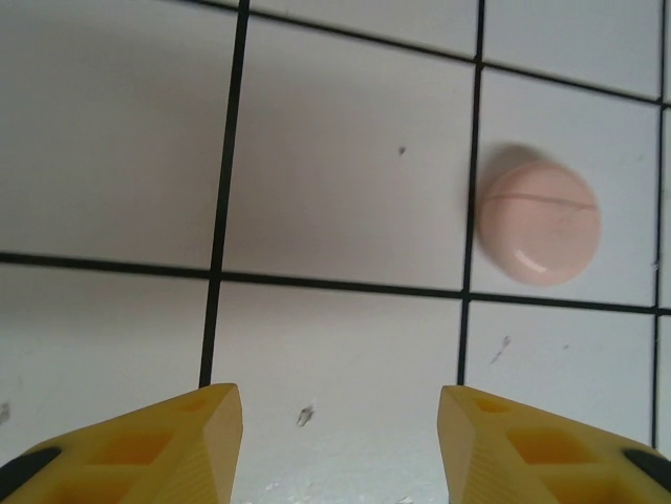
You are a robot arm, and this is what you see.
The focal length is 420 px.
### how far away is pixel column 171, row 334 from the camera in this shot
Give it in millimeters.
Around 144 mm

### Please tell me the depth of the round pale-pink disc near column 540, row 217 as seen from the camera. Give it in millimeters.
Around 157 mm

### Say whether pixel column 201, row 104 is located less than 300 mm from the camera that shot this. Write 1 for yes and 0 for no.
1

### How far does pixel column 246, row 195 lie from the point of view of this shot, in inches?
Around 6 in

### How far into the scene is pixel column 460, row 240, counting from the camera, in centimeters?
Around 17 cm

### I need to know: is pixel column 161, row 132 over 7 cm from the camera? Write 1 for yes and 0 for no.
1

